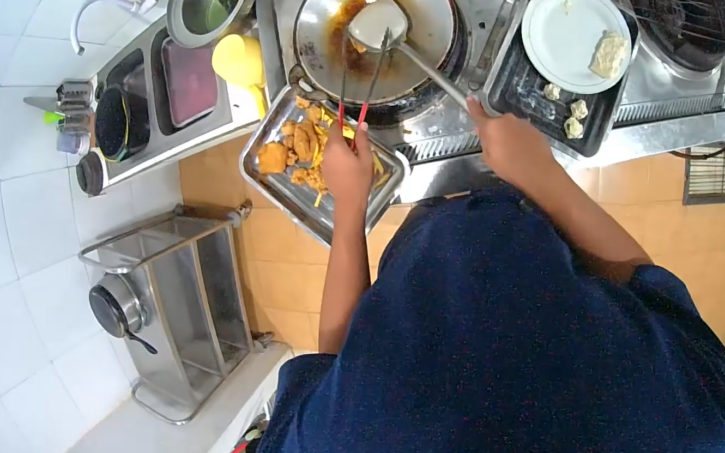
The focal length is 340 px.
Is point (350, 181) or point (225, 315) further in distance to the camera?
point (225, 315)

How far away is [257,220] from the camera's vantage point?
1.70 m

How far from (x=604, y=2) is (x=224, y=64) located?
0.85m

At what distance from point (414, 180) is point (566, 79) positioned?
3.520 ft

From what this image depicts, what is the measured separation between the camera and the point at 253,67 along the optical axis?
0.72 metres

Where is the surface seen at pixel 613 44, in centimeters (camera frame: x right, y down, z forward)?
(45.9, -33.0, 42.0)

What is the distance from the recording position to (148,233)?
1.49 metres

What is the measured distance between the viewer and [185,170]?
1.68 meters

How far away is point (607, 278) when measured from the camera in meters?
0.30

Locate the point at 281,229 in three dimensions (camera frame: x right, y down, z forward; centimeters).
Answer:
(-42.0, 2.0, 171.7)

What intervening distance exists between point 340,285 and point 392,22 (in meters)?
0.51

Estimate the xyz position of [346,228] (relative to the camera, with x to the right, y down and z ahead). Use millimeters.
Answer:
(-25, 3, 507)

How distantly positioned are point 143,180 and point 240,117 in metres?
1.10

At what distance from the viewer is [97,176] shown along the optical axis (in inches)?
42.17

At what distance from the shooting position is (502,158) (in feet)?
1.28

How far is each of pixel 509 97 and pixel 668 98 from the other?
0.48 m

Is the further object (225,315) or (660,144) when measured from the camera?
(225,315)

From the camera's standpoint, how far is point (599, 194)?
1.28 meters

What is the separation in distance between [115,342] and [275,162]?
55.15 inches

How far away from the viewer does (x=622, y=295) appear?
278mm
